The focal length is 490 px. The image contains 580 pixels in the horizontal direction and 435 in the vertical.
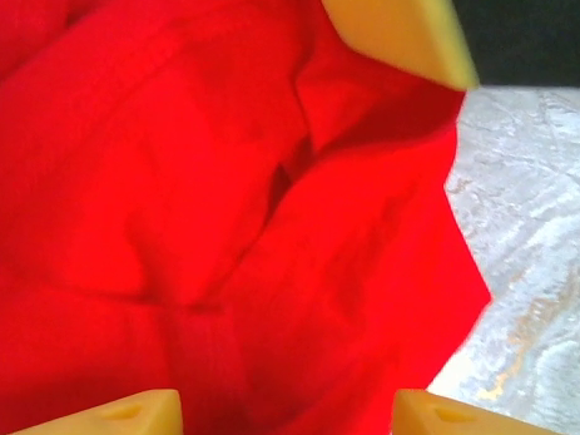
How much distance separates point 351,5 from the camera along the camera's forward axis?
0.098 metres

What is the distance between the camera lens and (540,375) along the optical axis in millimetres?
208

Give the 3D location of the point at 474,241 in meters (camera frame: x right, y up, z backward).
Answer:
(0.081, -0.011, -0.217)

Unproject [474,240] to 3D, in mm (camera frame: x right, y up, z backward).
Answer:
(81, -10, -217)

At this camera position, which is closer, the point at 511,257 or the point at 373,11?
the point at 373,11

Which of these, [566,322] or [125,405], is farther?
[566,322]

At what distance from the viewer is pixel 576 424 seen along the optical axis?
0.676 ft

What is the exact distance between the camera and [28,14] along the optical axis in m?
0.130

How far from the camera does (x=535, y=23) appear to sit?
75 mm

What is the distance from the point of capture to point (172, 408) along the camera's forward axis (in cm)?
8.6

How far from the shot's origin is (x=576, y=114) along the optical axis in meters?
0.245

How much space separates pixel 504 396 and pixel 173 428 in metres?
0.163

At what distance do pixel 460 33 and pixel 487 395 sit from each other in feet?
0.548

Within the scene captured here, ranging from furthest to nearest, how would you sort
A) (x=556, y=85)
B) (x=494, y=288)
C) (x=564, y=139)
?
(x=564, y=139) > (x=494, y=288) > (x=556, y=85)

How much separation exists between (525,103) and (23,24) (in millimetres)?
215

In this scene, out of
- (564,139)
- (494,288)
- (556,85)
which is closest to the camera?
(556,85)

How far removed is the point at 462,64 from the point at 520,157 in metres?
0.168

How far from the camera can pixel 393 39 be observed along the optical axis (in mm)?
94

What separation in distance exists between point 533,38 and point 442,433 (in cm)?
6.1

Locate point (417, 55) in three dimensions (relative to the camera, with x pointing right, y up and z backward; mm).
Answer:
(23, 29, -91)

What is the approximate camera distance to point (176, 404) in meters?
0.089

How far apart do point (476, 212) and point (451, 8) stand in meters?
0.155

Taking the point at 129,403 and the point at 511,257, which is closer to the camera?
the point at 129,403
